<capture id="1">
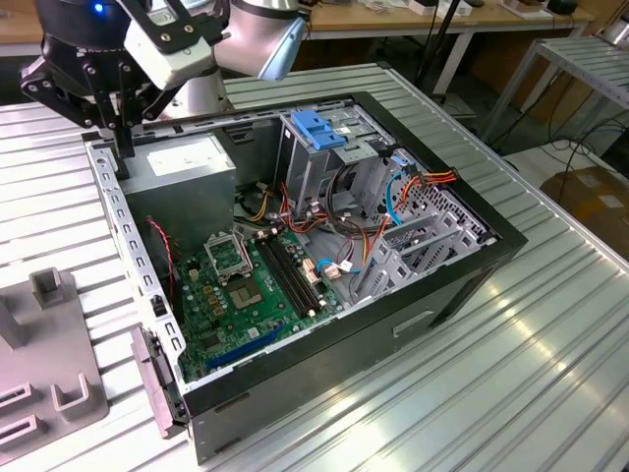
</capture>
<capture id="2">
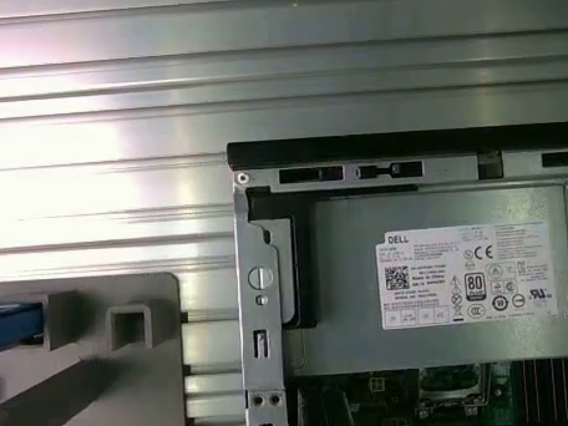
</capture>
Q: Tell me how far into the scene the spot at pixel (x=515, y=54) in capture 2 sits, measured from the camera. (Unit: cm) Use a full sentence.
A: From the lens, the spot at pixel (x=515, y=54) in capture 2 is about 38.0 centimetres away.
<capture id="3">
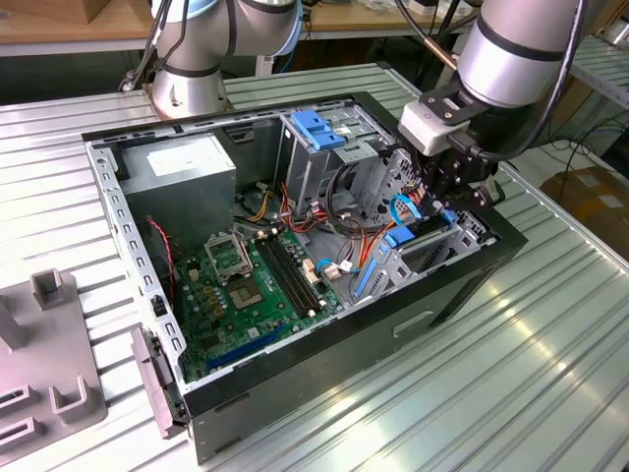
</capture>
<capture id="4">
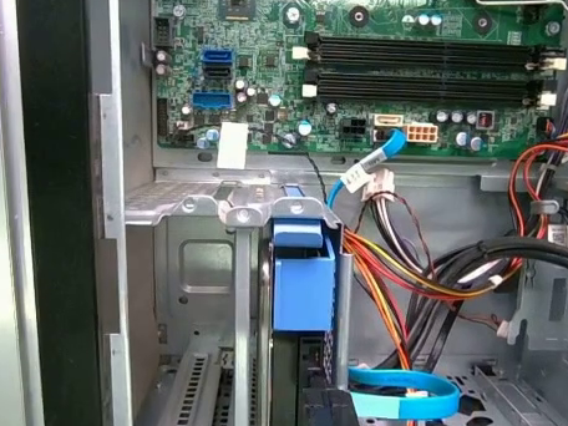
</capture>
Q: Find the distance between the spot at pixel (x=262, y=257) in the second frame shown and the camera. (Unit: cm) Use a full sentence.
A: In camera coordinates, the spot at pixel (x=262, y=257) in the second frame shown has a depth of 20.1 centimetres.
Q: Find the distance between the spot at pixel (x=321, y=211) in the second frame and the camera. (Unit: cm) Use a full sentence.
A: Seen from the camera, the spot at pixel (x=321, y=211) in the second frame lies at a depth of 21.5 centimetres.
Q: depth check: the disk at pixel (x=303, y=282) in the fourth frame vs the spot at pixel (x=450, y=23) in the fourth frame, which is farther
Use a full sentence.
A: Between the disk at pixel (x=303, y=282) in the fourth frame and the spot at pixel (x=450, y=23) in the fourth frame, the more distant from the lens is the spot at pixel (x=450, y=23) in the fourth frame.
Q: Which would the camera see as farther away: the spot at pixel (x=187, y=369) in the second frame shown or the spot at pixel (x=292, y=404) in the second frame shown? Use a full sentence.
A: When the spot at pixel (x=187, y=369) in the second frame shown and the spot at pixel (x=292, y=404) in the second frame shown are compared by camera distance, the farther is the spot at pixel (x=187, y=369) in the second frame shown.
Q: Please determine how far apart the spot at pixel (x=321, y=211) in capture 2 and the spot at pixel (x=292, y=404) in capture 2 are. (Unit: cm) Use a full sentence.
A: Going straight from the spot at pixel (x=321, y=211) in capture 2 to the spot at pixel (x=292, y=404) in capture 2 covers 8.2 centimetres.
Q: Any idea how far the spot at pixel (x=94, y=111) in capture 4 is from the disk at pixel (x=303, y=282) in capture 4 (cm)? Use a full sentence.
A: From the spot at pixel (x=94, y=111) in capture 4 to the disk at pixel (x=303, y=282) in capture 4 it is 8.7 centimetres.
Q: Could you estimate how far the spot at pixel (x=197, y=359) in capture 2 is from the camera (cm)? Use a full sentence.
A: The z-distance from the camera to the spot at pixel (x=197, y=359) in capture 2 is 36.6 centimetres.
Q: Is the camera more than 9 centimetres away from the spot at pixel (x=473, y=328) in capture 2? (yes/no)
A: Yes
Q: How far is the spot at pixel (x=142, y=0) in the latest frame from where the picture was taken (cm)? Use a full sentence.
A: From where the picture was taken, the spot at pixel (x=142, y=0) in the latest frame is about 27.4 centimetres away.
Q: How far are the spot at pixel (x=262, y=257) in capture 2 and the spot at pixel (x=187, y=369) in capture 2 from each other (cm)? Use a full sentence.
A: The spot at pixel (x=262, y=257) in capture 2 and the spot at pixel (x=187, y=369) in capture 2 are 20.3 centimetres apart.
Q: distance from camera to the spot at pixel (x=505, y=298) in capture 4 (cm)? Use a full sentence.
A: Judging by eye, the spot at pixel (x=505, y=298) in capture 4 is 34.0 centimetres from the camera.
